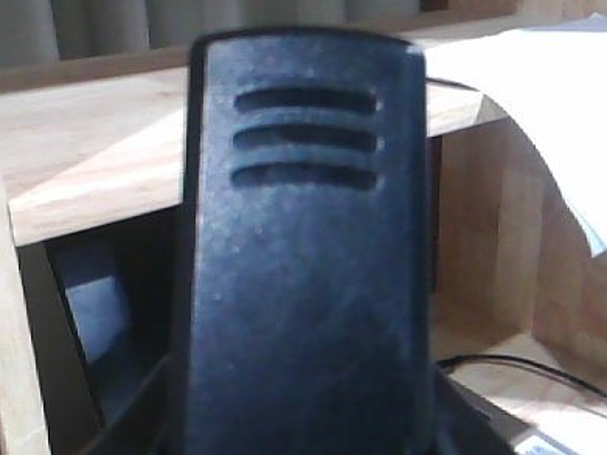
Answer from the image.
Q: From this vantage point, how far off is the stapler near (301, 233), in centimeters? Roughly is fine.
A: approx. 9 cm
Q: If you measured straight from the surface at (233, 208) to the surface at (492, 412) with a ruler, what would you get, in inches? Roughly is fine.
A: approx. 25 in
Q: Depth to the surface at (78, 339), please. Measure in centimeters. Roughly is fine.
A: approx. 60 cm
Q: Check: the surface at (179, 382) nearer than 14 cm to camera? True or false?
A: true
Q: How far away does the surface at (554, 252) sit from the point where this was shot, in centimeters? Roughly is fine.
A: approx. 77 cm
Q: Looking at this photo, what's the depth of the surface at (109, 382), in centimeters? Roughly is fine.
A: approx. 61 cm
